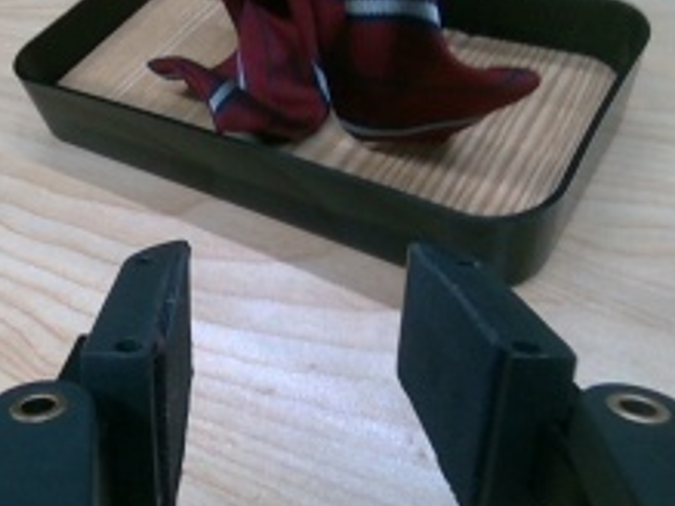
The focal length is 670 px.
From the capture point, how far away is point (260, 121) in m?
0.204

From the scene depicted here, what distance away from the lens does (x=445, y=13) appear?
0.242m

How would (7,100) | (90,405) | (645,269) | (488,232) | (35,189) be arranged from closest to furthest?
1. (90,405)
2. (488,232)
3. (645,269)
4. (35,189)
5. (7,100)

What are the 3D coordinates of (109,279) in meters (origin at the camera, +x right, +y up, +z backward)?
(-0.072, -0.008, -0.204)

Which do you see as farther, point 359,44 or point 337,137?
point 337,137

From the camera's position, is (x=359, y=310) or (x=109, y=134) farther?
(x=109, y=134)

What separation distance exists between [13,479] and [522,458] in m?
0.055

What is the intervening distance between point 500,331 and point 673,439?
0.77 inches

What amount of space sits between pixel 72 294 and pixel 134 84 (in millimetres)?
93

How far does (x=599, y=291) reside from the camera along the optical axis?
0.603ft

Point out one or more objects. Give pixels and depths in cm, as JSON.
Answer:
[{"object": "tray", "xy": [315, 195], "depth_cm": 19.0}]

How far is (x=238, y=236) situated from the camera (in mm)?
210

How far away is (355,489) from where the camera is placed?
15.6cm

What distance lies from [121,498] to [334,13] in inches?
6.06

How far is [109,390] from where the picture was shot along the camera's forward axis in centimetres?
7.0

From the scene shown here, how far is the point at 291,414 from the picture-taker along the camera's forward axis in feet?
0.555

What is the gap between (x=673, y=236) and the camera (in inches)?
7.58

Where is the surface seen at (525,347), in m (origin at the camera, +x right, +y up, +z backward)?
(0.020, -0.010, -0.077)
